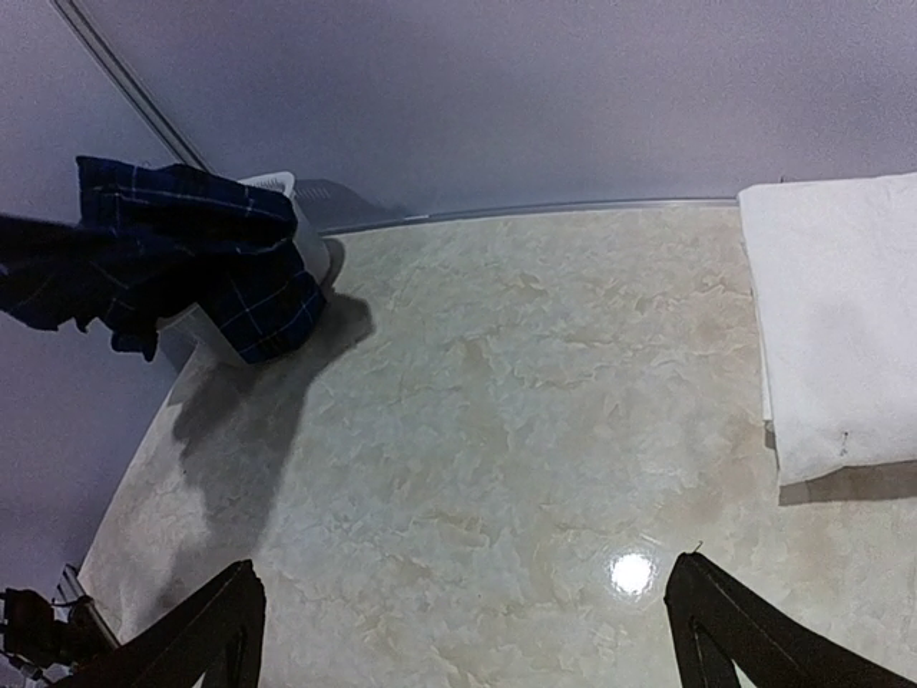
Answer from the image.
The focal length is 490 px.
What vertical offset, in the gripper frame, lies between the white garment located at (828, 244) and the gripper's approach axis?
(a) down 1.4 inches (b) up 1.4 inches
(b) up 1.4 inches
In order to align with the white garment, should the arm translate left or right?
(a) right (b) left
(a) right
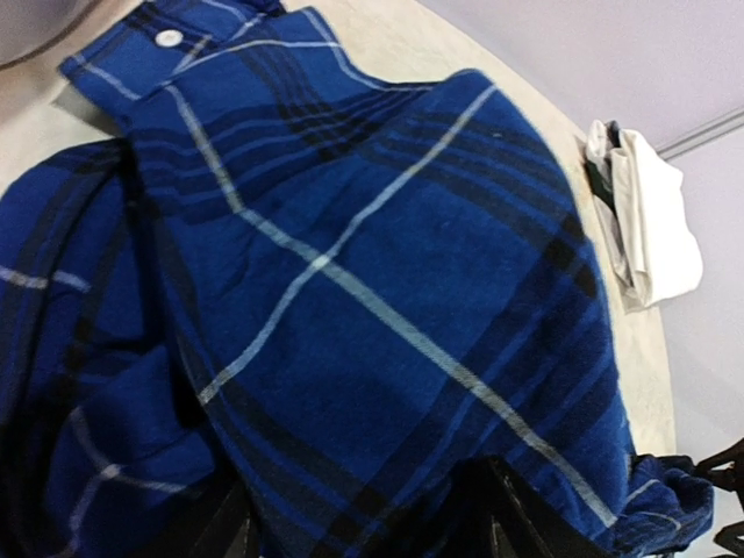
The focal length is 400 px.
What vertical offset, in the gripper frame, lies between the plaid cloth located at (319, 279) and the gripper's approach axis?
(a) up 1.8 inches (b) down 1.8 inches
(a) up 1.8 inches
In order to align with the plaid cloth located at (319, 279), should the arm translate left or right?
(a) left (b) right
(a) left
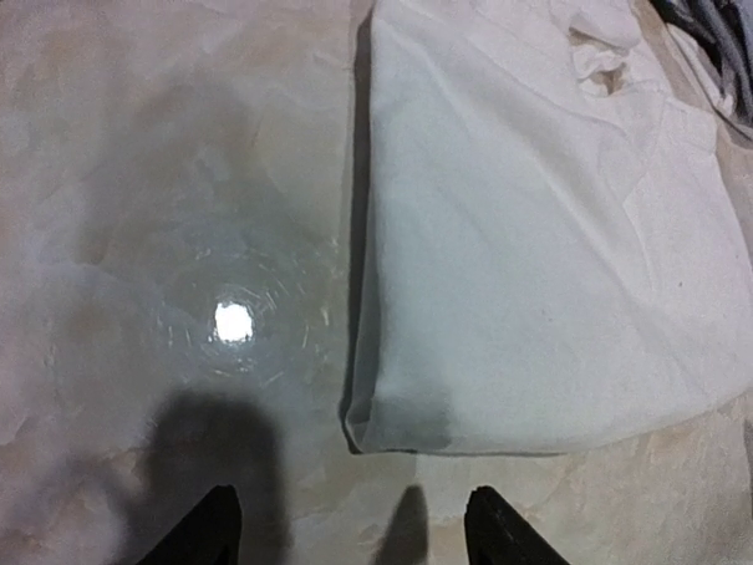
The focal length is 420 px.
What vertical offset, in the gripper frame, lies between the white garment located at (558, 286) and the gripper's approach axis?
(a) down 1.4 inches (b) up 1.4 inches
(b) up 1.4 inches
In order to align with the white garment located at (558, 286), should the arm translate left or right?
(a) left (b) right
(b) right
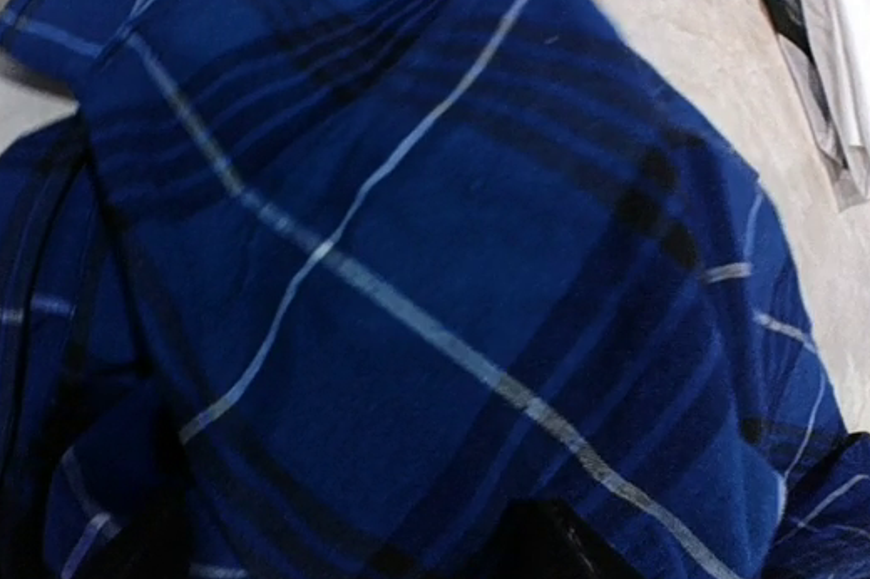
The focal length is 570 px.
What vertical offset, in the gripper frame, lies between the plaid cloth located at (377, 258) and the gripper's approach axis?
(a) up 1.3 inches (b) down 1.3 inches
(a) up 1.3 inches
